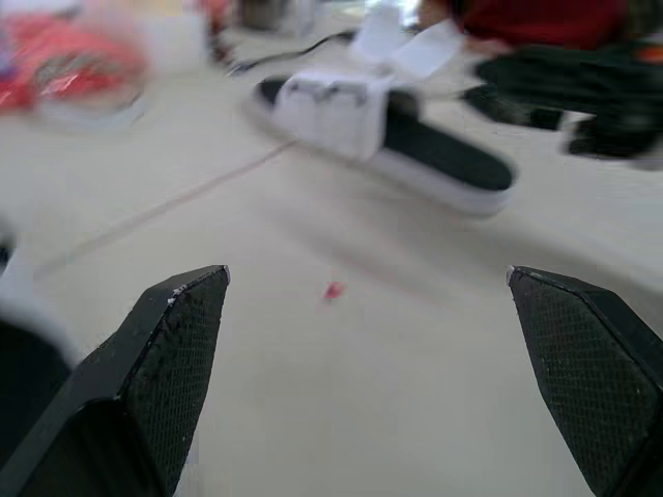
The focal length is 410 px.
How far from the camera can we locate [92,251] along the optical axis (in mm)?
254

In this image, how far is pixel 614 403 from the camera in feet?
0.210

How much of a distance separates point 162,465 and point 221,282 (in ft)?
0.147

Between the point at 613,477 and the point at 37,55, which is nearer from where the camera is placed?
the point at 613,477

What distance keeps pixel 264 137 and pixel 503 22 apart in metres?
0.809

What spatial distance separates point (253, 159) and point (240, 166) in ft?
0.049

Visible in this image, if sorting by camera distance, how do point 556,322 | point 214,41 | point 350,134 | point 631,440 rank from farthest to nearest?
1. point 214,41
2. point 350,134
3. point 556,322
4. point 631,440

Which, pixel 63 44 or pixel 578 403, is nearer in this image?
pixel 578 403

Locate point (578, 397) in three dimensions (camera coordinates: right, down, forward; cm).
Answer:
(4.5, 2.6, 7.2)

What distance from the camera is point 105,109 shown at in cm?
39.4

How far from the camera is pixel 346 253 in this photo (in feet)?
0.937

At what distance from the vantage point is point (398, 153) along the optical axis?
1.153ft

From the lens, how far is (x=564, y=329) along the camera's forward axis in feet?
0.257

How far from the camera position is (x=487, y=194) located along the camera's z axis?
332mm

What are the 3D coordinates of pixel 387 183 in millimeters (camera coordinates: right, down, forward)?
(50, -60, 362)

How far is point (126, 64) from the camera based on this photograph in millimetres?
450

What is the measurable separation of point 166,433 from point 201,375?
0.017 meters

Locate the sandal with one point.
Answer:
(395,134)
